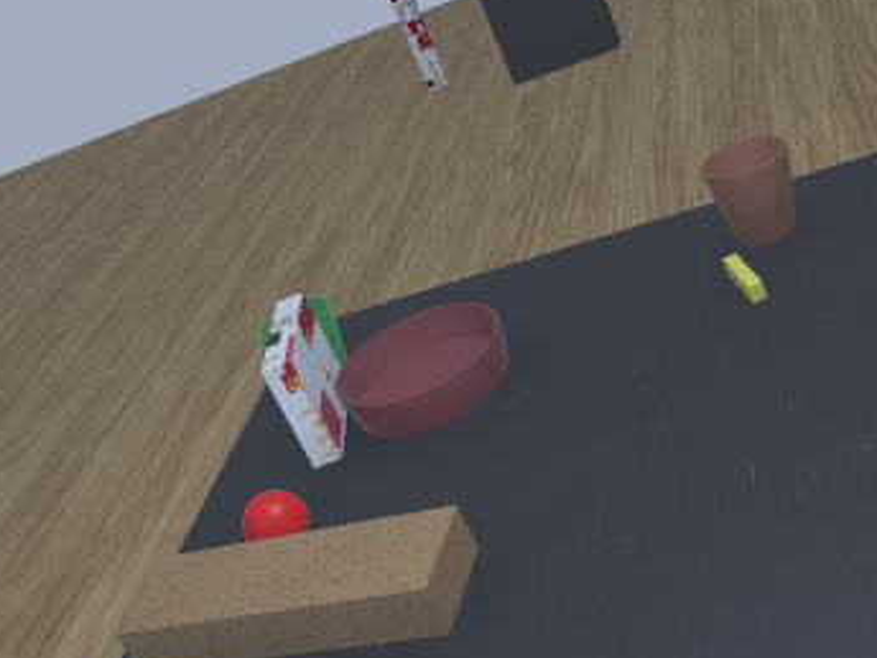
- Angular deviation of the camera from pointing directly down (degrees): 66 deg
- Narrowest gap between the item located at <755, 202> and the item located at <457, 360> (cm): 17.5 cm
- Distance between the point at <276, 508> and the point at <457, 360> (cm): 20.8 cm
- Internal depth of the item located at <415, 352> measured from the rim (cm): 2.7 cm
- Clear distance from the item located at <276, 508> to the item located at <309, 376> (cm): 6.9 cm
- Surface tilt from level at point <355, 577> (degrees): 0 deg
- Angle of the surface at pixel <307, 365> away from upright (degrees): 1 deg
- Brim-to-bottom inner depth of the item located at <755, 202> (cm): 5.6 cm
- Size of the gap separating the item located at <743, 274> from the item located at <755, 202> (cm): 2.9 cm
